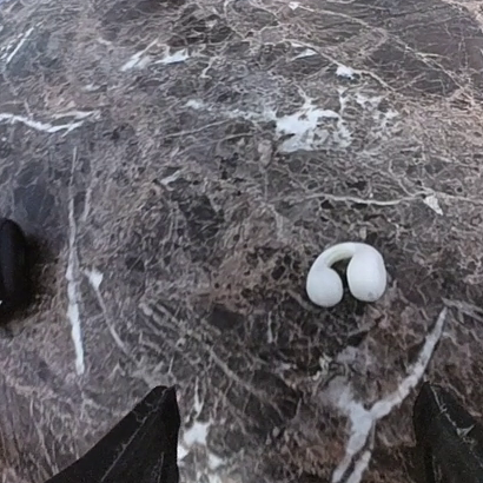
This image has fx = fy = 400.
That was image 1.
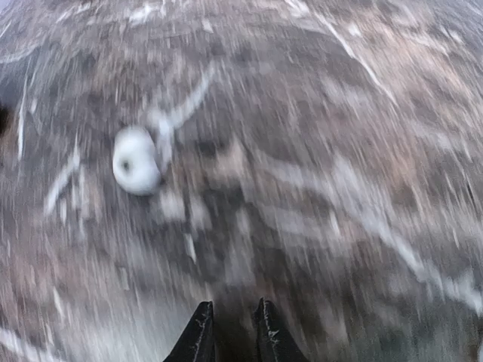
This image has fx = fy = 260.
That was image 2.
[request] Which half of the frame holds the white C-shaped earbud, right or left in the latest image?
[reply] Left.
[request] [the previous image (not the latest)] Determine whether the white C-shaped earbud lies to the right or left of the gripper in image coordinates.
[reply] Right.
